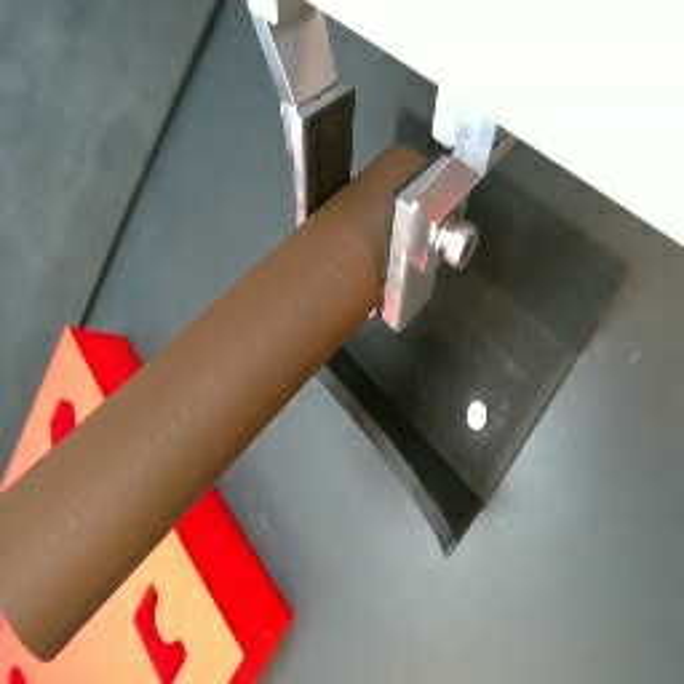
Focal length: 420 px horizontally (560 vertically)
How far is the surface at column 407, row 284 from the surface at column 62, row 463?
Answer: Roughly 10.6 cm
How far does the camera sit from the surface at column 444, row 295?
Answer: Roughly 22.6 cm
Kindly provide the distance between the surface at column 185, row 134 and the surface at column 530, row 364.
Answer: Roughly 29.4 cm
Which one is closer up, the surface at column 407, row 284 or the surface at column 62, row 463?
Answer: The surface at column 62, row 463
Who's farther from the camera here, the surface at column 300, row 183 or the surface at column 97, row 177?
Answer: The surface at column 97, row 177
